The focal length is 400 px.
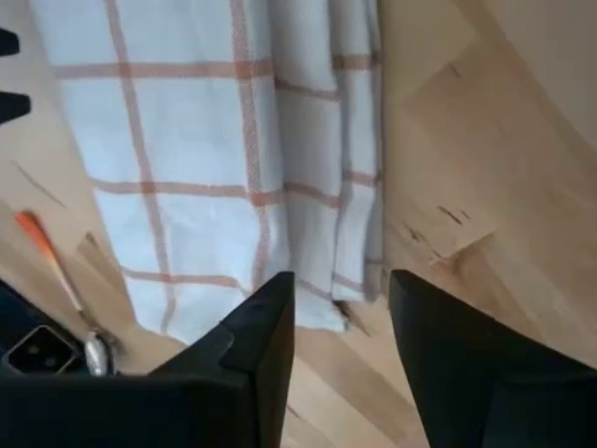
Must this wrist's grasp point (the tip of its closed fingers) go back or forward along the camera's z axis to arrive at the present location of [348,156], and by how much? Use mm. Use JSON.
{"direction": "forward", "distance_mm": 89}

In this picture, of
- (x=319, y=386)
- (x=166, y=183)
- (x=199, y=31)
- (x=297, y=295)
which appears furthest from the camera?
(x=319, y=386)

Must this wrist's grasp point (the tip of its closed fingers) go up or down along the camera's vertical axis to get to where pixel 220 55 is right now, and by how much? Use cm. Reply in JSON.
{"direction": "up", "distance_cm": 8.3}

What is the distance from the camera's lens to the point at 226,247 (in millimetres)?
202

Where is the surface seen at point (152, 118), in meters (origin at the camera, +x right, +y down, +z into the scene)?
(-0.065, -0.047, 0.180)

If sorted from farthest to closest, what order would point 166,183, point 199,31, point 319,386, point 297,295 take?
point 319,386 → point 297,295 → point 166,183 → point 199,31

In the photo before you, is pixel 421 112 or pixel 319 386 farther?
pixel 319 386

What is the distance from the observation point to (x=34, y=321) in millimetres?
369

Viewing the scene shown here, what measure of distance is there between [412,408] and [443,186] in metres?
0.185

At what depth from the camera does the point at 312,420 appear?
34.3 cm

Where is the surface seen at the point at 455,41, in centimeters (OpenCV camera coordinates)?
(6.5, -7.6, 16.5)

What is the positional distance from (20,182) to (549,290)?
34.9cm

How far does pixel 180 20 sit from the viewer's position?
0.508ft

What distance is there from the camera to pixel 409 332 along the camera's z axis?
0.090 metres

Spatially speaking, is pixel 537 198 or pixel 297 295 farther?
pixel 297 295

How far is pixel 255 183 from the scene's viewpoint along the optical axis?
6.97 inches

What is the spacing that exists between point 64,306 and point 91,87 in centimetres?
25.1

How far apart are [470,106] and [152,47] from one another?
138 millimetres

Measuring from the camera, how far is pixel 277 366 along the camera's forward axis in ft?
0.253

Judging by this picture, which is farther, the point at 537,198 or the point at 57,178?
the point at 57,178

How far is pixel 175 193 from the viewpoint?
0.195m

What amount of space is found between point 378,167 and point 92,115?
139 millimetres

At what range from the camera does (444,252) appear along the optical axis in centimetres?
21.9

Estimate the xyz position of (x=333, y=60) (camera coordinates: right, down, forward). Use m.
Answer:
(0.016, -0.071, 0.174)

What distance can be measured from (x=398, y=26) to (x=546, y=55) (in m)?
0.060

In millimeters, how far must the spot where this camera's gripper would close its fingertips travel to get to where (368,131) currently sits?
103

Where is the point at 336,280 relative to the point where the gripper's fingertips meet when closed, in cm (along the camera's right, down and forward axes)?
(0.9, 1.3, 11.7)
